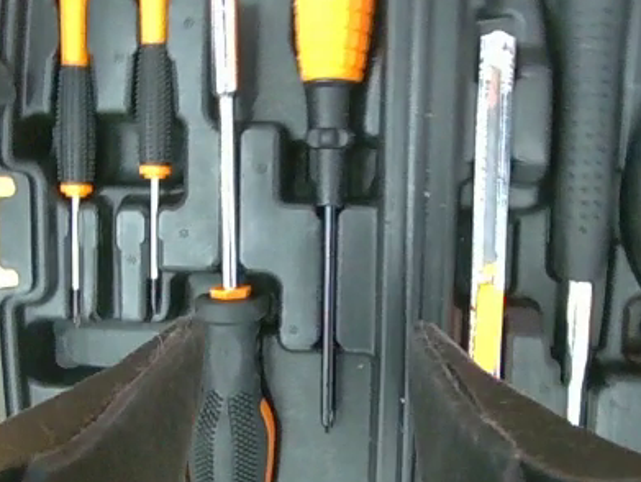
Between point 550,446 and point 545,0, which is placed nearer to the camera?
point 550,446

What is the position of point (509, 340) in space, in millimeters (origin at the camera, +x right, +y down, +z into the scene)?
(65, 34, 217)

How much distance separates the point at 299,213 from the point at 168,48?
0.242ft

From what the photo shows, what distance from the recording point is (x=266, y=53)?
0.221 m

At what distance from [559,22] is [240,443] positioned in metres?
0.180

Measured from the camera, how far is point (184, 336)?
0.439 feet

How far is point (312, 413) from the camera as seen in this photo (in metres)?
0.226

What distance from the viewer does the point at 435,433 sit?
0.376 feet

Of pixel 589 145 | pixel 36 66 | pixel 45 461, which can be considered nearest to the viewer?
pixel 45 461

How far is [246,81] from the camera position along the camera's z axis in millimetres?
223

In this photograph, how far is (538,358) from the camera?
0.215 m

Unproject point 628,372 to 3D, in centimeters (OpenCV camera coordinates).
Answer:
(10.6, 4.5, 21.4)

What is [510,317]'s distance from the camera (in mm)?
218

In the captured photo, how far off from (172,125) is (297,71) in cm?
4.9

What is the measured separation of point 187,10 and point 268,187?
0.066 metres

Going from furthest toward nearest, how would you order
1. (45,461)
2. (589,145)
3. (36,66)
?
(36,66) → (589,145) → (45,461)

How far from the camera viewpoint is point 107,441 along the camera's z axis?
0.289ft

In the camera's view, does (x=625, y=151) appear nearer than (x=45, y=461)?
No

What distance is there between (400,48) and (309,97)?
3.4 cm

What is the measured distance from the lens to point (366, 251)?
218 millimetres

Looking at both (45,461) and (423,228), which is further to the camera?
(423,228)

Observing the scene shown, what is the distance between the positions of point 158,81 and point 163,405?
141mm

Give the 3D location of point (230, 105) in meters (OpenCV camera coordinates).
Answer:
(-0.031, -0.046, 0.220)
